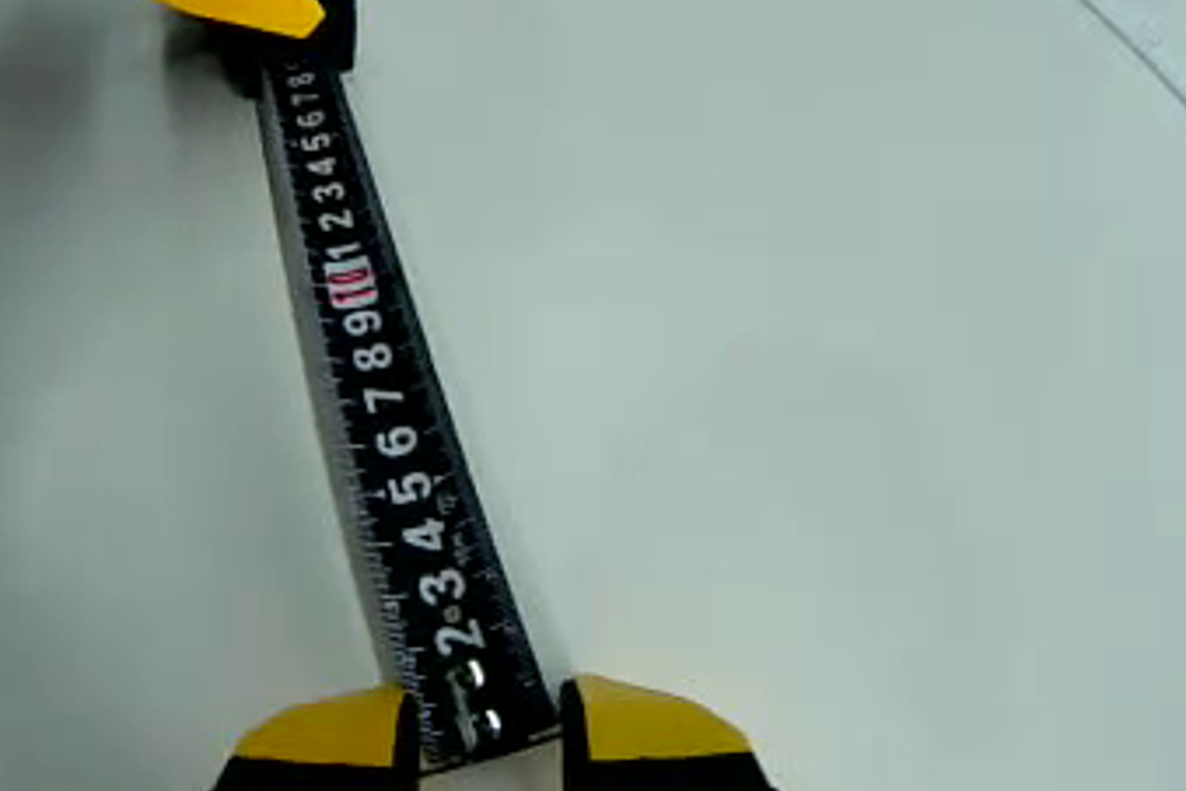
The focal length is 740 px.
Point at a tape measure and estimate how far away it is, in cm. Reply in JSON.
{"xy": [453, 635], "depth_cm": 11.5}
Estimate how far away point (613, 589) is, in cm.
13.5
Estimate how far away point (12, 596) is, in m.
0.132
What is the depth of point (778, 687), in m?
0.124
